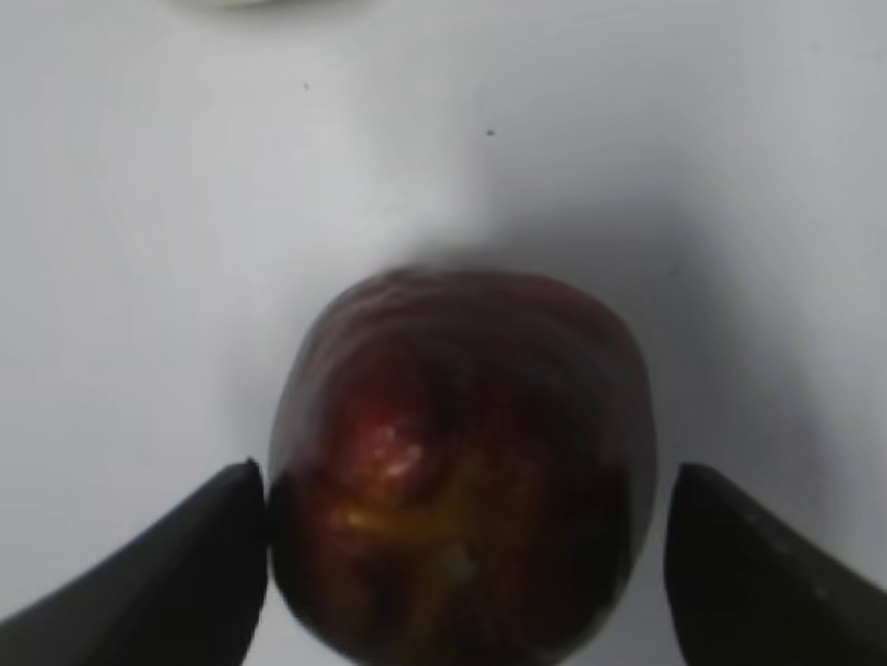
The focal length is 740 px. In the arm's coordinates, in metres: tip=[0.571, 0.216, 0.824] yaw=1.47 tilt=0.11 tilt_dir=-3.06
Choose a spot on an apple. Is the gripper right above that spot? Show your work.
Apple: at (463, 473)
Going straight down, the gripper lands at: (465, 525)
Offset right in the picture ≈ -0.001 m
Offset up in the picture ≈ 0.021 m
Picture right, in the arm's axes = (cos(yaw), sin(yaw)) = (cos(1.47), sin(1.47)) = (0.101, 0.995)
Picture up, in the arm's axes = (-sin(yaw), cos(yaw)) = (-0.995, 0.101)
Move = offset right · picture right + offset up · picture up = -0.001 · (0.101, 0.995) + 0.021 · (-0.995, 0.101) = (-0.021, 0.001) m
New position = tip + move = (0.571, 0.216) + (-0.021, 0.001) = (0.550, 0.217) m
Length of the move = √((-0.021)² + 0.001²) = 0.021 m
Lined up (within 0.02 m)? 0.021 ≥ 0.02, so no
